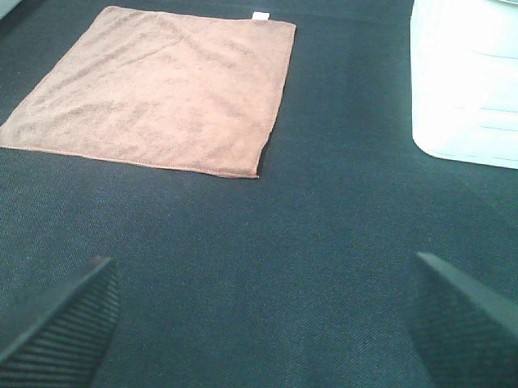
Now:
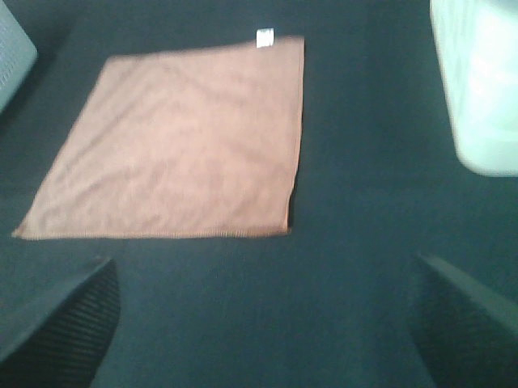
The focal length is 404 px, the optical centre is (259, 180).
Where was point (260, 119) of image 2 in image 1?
[245, 82]
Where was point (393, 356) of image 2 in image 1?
[331, 285]
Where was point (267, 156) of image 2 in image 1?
[246, 113]
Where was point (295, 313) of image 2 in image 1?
[251, 242]
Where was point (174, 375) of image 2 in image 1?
[129, 279]
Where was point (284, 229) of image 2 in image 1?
[252, 175]
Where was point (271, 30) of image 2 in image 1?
[267, 14]
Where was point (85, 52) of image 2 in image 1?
out of view
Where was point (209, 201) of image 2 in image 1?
[186, 142]
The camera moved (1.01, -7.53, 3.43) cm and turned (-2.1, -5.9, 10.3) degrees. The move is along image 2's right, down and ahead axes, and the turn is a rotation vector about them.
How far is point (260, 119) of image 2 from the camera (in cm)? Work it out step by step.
In image 1: (245, 82)
Lens distortion: small
Corrected for the turn = (245, 82) rotated by (2.1, 5.9, -10.3) degrees = (268, 67)
Parallax in y = 67 − 119 = -52 px
Pixels from centre = 67 − 180 = -113 px
Depth = (focal length × move down − pixels from centre × move ahead) ÷ parallax = (404 × (-7.53) − (-113) × 3.43) ÷ (-52) = (-3042.12 − (-387.59)) ÷ (-52) = -2654.53 ÷ (-52) = 51.0 cm
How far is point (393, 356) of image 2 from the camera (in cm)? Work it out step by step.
In image 1: (331, 285)
Lens distortion: small
Corrected for the turn = (331, 285) rotated by (2.1, 5.9, -10.3) degrees = (391, 253)
Parallax in y = 253 − 356 = -103 px
Pixels from centre = 253 − 180 = 73 px
Depth = (focal length × move down − pixels from centre × move ahead) ÷ parallax = (404 × (-7.53) − 73 × 3.43) ÷ (-103) = (-3042.12 − 250.39) ÷ (-103) = -3292.51 ÷ (-103) = 32.0 cm
